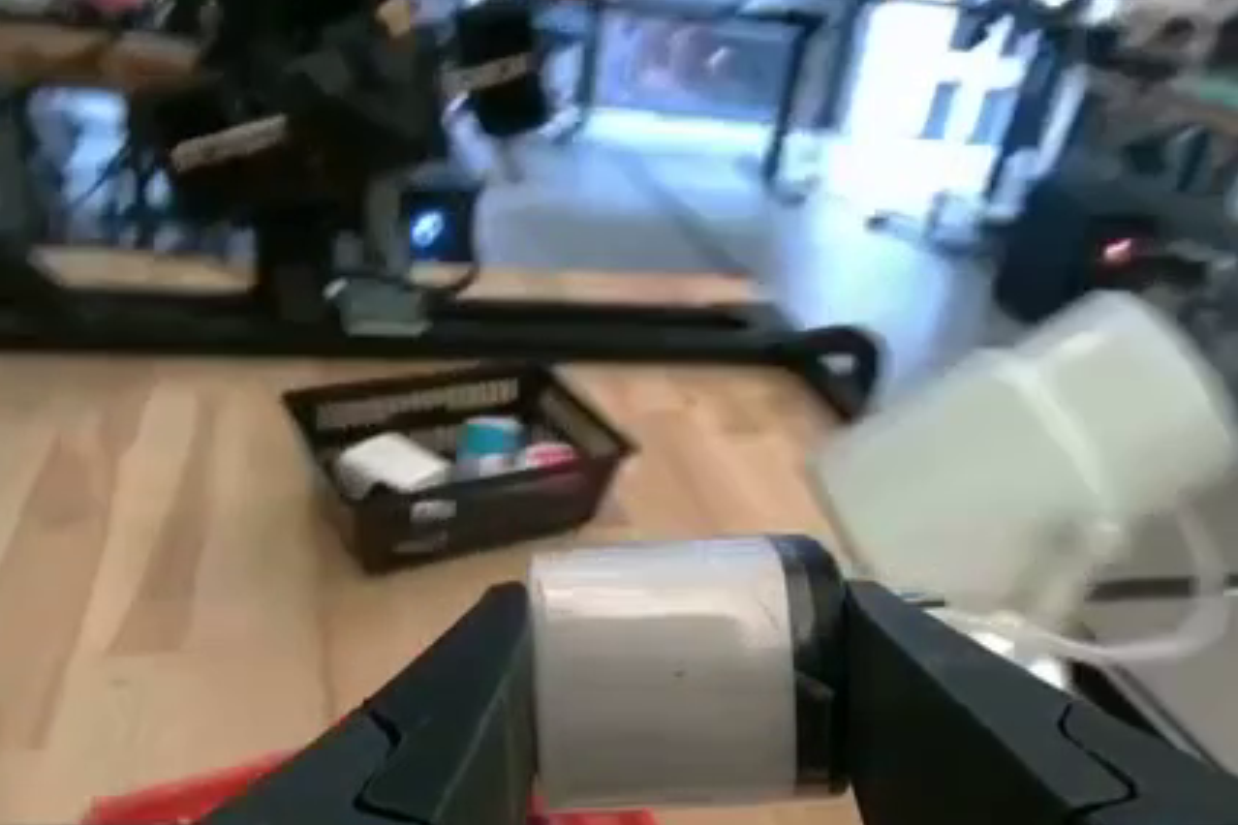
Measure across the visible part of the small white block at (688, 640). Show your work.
Physical size ≈ 3.0 cm
Opposite edges: (683, 540), (698, 807)
Size in the image = √((698 − 683)² + (807 − 540)²) = 267 px
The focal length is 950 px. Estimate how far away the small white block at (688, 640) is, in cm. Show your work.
Depth = focal length × physical size ÷ size in the image = 950 × 3.0 ÷ 267 = 10.7 cm
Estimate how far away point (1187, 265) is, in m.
3.185
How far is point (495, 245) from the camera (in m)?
3.021
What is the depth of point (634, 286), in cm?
81.6
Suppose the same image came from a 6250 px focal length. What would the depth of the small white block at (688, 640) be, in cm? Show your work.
Depth = focal length × physical size ÷ size in the image = 6250 × 3.0 ÷ 267 = 70.2 cm
